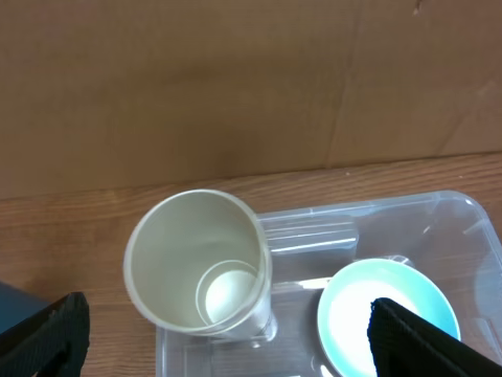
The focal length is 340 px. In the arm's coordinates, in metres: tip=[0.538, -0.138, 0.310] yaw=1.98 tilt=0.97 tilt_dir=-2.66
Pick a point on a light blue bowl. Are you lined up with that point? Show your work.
Light blue bowl: pixel (371, 279)
Spot straight below the gripper: (263, 361)
Gap right in the image ≈ 0.114 m
Gap up in the image ≈ 0.073 m
Image right, in the arm's axes = (cos(yaw), sin(yaw)) = (cos(1.98), sin(1.98)) = (-0.398, 0.917)
Image up, in the arm's axes = (-sin(yaw), cos(yaw)) = (-0.917, -0.398)
Move = gap right · image right + gap up · image up = 0.114 · (-0.398, 0.917) + 0.073 · (-0.917, -0.398) = (-0.112, 0.075) m
New position = tip + move = (0.538, -0.138) + (-0.112, 0.075) = (0.426, -0.063) m
Length of the move = √((-0.112)² + 0.075²) = 0.135 m
Lined up (within 0.02 m)? 0.135 ≥ 0.02, so no
